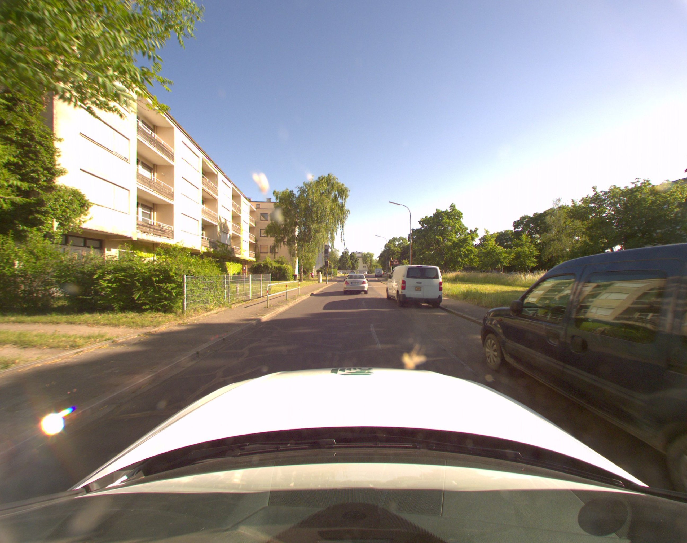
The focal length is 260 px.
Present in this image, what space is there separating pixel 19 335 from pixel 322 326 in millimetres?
6461

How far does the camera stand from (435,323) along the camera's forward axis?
25.3 ft

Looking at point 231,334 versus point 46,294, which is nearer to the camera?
point 231,334

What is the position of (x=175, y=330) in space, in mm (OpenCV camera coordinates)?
(-4483, 1553, 6683)

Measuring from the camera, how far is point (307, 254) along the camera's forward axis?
99.5 ft

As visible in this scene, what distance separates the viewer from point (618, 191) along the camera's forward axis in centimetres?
2789

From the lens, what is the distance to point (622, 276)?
2.11 meters

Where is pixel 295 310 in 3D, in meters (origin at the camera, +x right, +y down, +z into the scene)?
(-2.14, 1.64, 10.50)

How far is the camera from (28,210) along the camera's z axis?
9.79 m

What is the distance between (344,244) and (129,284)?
2410 centimetres

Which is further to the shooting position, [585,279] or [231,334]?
[231,334]

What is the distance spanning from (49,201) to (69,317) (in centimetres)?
584

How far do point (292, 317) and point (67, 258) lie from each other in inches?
268

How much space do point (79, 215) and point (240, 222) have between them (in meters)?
24.9

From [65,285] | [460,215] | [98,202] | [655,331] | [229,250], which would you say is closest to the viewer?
[655,331]

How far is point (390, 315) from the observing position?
907 centimetres

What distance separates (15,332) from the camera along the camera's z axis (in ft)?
18.5

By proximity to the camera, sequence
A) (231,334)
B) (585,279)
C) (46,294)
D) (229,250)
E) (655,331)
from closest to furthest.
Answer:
(655,331) → (585,279) → (231,334) → (46,294) → (229,250)

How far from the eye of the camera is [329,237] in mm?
33384

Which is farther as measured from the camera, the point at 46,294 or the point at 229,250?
the point at 229,250

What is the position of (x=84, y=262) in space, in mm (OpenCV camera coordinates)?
(-8011, -213, 7812)

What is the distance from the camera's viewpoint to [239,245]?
35.3 meters

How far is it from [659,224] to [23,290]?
45624mm
